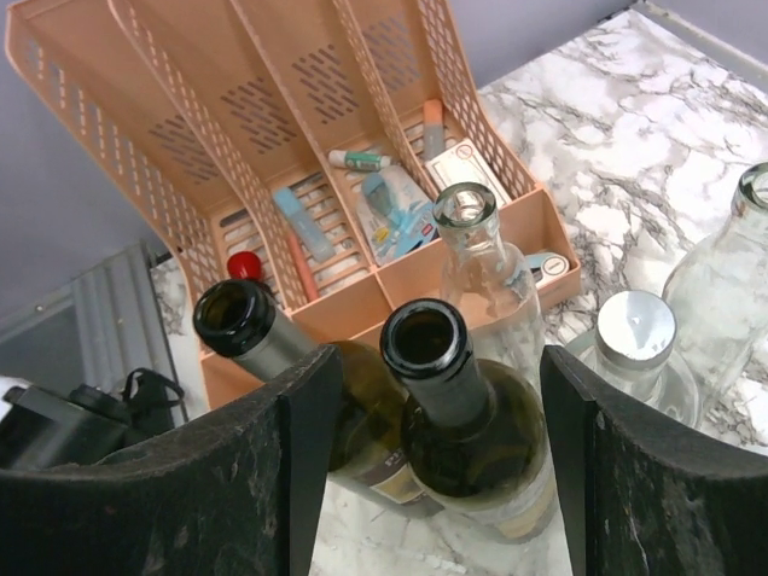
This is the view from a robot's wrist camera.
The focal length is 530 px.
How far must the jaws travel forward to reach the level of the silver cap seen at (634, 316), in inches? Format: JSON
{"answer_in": 2.0}
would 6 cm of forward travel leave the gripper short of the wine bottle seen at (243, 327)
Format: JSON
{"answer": false}
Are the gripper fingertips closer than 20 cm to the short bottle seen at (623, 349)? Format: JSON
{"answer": true}
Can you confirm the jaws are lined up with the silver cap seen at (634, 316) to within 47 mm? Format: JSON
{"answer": false}
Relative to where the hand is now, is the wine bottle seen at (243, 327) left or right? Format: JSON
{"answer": "left"}
